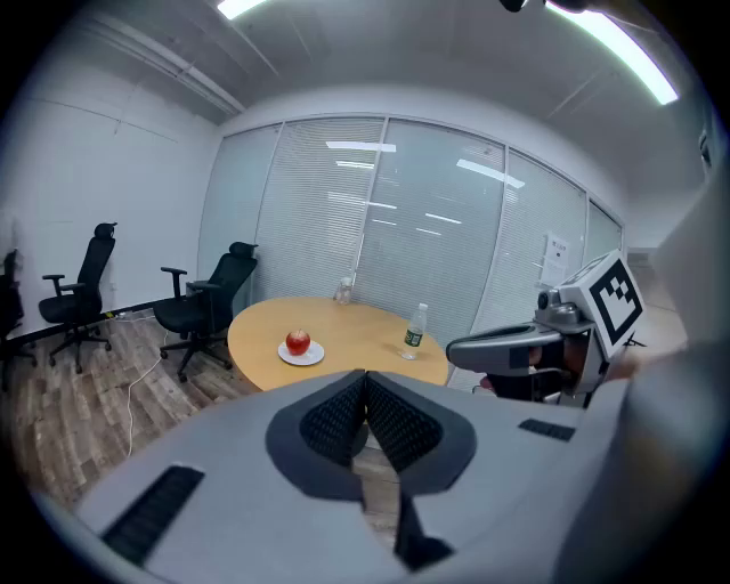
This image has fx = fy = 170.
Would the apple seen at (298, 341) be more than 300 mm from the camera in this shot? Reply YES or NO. YES
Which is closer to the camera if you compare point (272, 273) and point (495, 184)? Point (495, 184), I think.
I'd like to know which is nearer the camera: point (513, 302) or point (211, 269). Point (513, 302) is in front.
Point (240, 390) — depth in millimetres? Close to 982 mm.
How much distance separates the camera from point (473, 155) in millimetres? 1109 mm, roughly.
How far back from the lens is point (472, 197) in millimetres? About 1173 mm.
